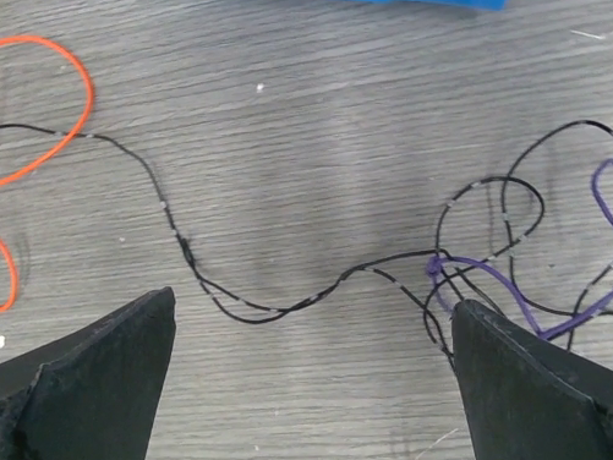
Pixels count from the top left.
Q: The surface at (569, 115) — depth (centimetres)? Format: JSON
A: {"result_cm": 20.4}
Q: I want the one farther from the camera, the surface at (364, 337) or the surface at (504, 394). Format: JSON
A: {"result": "surface at (364, 337)"}
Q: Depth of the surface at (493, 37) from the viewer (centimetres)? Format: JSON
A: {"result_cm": 20.8}
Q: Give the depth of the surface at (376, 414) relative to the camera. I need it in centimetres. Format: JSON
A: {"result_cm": 22.3}
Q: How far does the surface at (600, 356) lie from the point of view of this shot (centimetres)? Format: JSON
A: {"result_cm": 20.5}
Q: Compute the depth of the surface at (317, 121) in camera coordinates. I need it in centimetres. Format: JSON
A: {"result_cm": 22.3}
